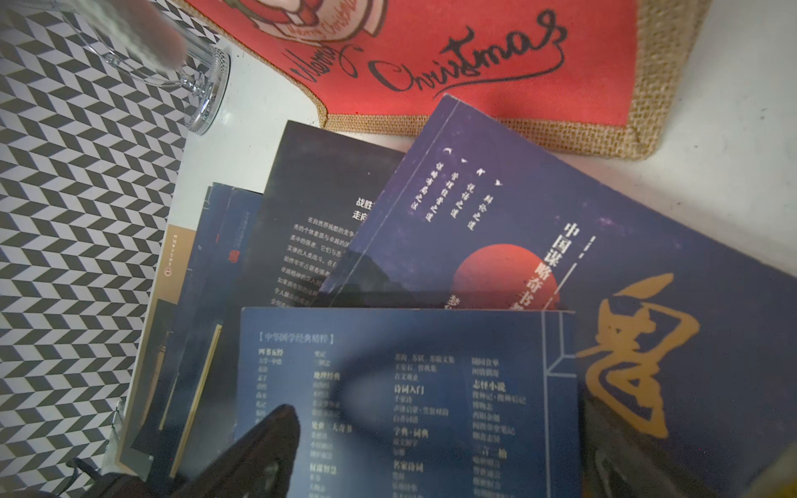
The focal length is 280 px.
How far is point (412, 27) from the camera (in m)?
0.11
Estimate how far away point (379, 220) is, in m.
0.12
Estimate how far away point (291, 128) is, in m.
0.15
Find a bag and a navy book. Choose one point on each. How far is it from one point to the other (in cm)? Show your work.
Bag: at (568, 68), depth ≈ 10.6 cm
Navy book: at (433, 398), depth ≈ 9.3 cm
Gap in the image plane ≈ 12.3 cm
Depth gap = 10.6 - 9.3 = 1.3 cm
Straight-line distance = sqrt(gap in the image plane^2 + depth gap^2) = sqrt(12.3^2 + 1.3^2) = 12.4 cm
